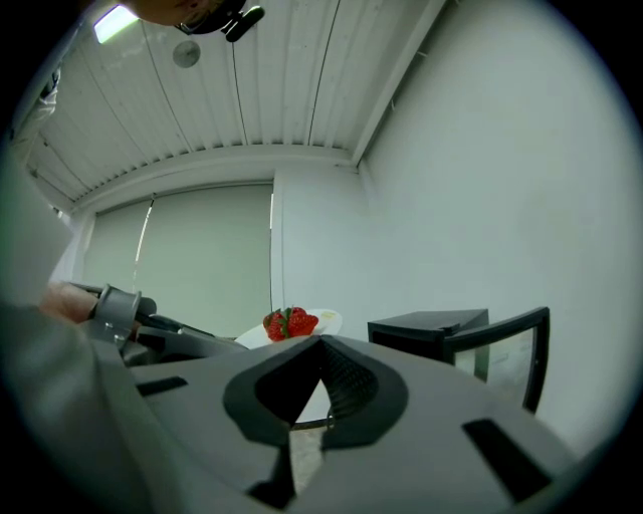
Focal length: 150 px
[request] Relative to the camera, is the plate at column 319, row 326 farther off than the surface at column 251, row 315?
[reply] Nope.
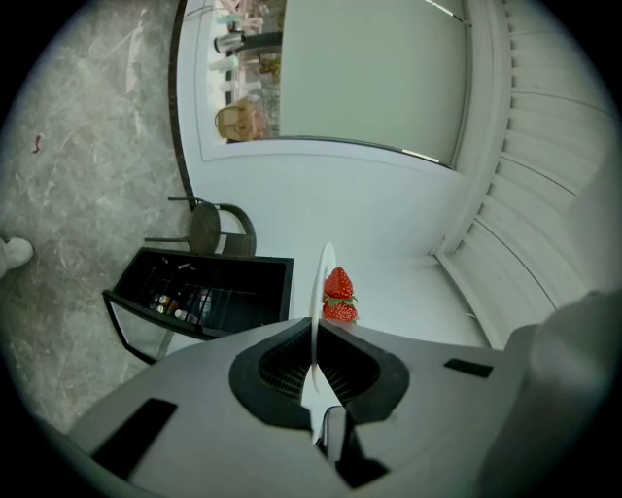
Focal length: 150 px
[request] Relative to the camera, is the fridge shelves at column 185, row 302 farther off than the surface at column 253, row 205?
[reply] Nope.
